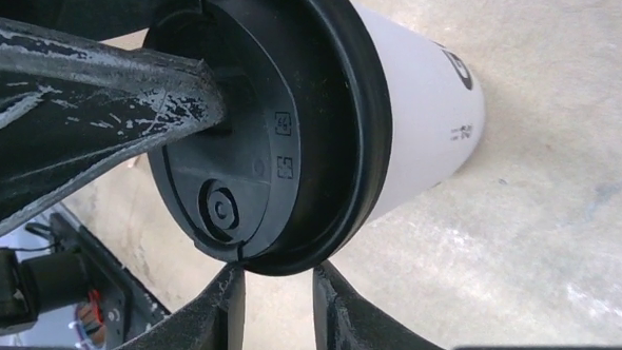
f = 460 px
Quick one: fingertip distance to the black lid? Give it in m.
It's 0.05 metres.
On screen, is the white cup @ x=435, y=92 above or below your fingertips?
The white cup @ x=435, y=92 appears above the fingertips in the picture.
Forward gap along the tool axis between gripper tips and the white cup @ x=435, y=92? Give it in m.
Something like 0.04 metres.
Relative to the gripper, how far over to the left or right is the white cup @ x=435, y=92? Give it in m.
Roughly 0.05 metres to the right for the white cup @ x=435, y=92.
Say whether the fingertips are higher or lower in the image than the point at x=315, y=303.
In the image, the fingertips appear higher than the point at x=315, y=303.
